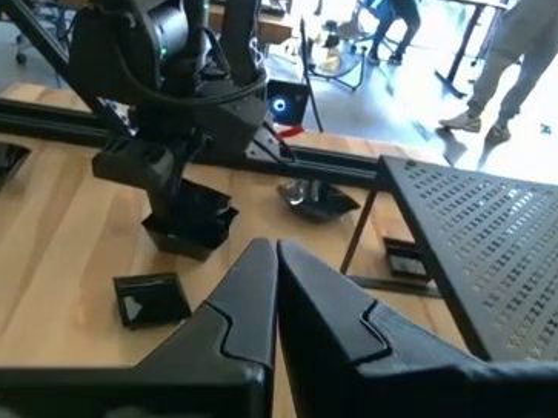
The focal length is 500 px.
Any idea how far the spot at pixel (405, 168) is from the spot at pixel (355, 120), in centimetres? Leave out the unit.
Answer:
293.5
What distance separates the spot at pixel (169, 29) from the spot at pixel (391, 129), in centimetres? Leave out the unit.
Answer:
312.6
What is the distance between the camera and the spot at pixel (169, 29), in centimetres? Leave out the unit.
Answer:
32.2
